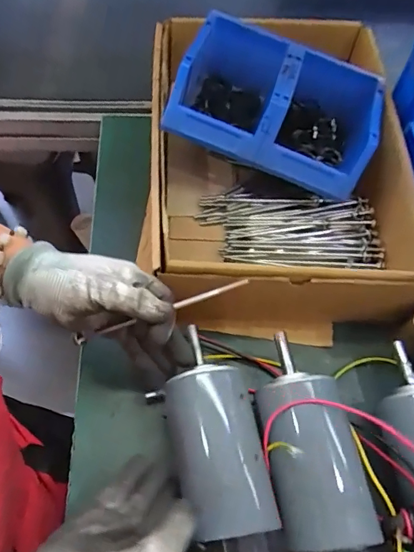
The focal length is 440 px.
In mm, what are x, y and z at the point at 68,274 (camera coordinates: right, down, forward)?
(-109, 0, 338)

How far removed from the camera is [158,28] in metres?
0.574

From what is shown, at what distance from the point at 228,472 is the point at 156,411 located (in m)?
0.100

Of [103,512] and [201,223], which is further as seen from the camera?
[201,223]

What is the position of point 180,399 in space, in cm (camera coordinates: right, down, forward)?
(-2.4, 10.8, 37.5)

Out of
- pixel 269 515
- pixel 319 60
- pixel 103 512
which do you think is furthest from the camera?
pixel 319 60

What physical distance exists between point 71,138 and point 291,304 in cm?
41.5

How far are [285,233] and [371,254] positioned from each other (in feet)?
0.307

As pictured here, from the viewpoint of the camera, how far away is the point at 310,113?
56.3 centimetres

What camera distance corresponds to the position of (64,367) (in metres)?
1.176

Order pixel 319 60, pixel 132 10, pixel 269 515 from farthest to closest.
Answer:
pixel 132 10 → pixel 319 60 → pixel 269 515

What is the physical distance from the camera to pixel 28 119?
0.644 meters

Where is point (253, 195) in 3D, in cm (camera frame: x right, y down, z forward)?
(5.2, -9.3, 54.6)

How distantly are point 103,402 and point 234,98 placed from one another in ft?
1.329

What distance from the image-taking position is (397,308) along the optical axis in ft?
1.514

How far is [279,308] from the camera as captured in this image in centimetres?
47.3

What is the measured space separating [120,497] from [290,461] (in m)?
0.140

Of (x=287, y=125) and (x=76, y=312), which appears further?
(x=287, y=125)

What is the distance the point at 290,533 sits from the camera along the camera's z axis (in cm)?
33.8

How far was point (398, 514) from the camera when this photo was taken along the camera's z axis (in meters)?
0.345

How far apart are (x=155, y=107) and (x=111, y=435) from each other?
0.347 meters

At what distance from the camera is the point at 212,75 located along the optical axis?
1.887ft

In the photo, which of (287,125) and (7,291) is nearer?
(7,291)
